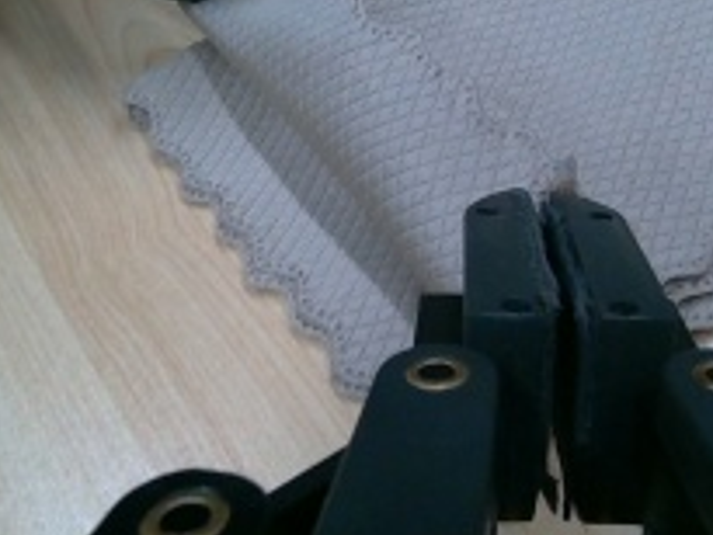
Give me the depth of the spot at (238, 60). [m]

about 0.156 m

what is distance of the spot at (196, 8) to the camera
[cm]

about 16.3 cm

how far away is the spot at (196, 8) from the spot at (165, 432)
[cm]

about 8.7 cm

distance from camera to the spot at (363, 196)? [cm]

about 12.5 cm

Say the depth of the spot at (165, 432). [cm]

about 13.5 cm

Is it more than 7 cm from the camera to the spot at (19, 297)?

yes

